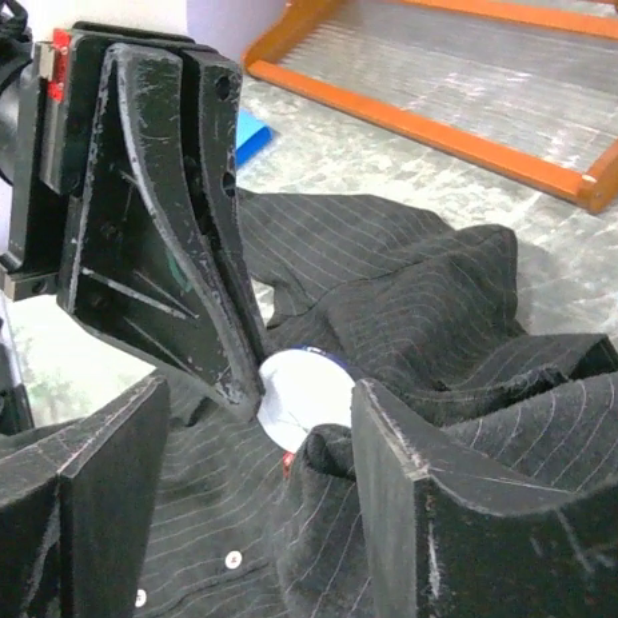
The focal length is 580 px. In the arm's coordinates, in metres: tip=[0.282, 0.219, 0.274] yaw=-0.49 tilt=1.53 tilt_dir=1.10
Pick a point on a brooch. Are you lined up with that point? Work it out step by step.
Brooch: at (307, 395)
Going straight down, the gripper lands at: (329, 465)
Gap right in the image: about -0.002 m
Gap up in the image: about 0.021 m
Image right, in the arm's axes = (cos(yaw), sin(yaw)) = (cos(-0.49), sin(-0.49)) = (0.882, -0.471)
Image up, in the arm's axes = (-sin(yaw), cos(yaw)) = (0.471, 0.882)
Move = gap right * image right + gap up * image up = -0.002 * (0.882, -0.471) + 0.021 * (0.471, 0.882) = (0.008, 0.019) m
New position = tip + move = (0.282, 0.219) + (0.008, 0.019) = (0.290, 0.238) m
Distance to move = sqrt(0.008^2 + 0.019^2) = 0.021 m
Lined up (within 0.02 m)? 0.021 >= 0.02, so no
